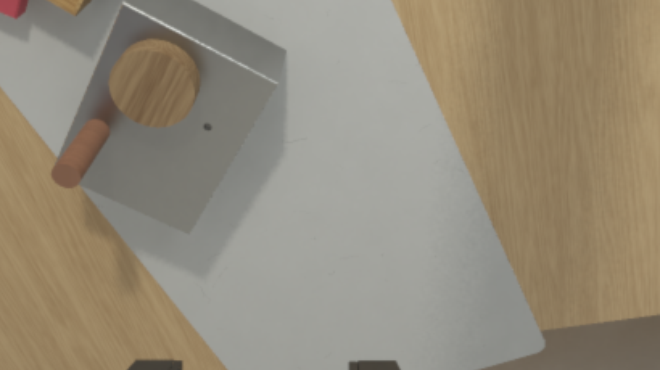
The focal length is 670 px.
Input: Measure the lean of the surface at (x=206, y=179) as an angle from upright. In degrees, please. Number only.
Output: 90
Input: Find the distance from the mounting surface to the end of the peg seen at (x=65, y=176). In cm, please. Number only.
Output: 4.4
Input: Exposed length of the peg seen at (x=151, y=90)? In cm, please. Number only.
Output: 1.4
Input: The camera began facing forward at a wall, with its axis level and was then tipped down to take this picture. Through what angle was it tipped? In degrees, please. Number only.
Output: 56
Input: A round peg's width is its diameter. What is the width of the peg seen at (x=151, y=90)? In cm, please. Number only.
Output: 4.2
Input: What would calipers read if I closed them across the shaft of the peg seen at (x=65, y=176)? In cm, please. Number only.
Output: 1.4
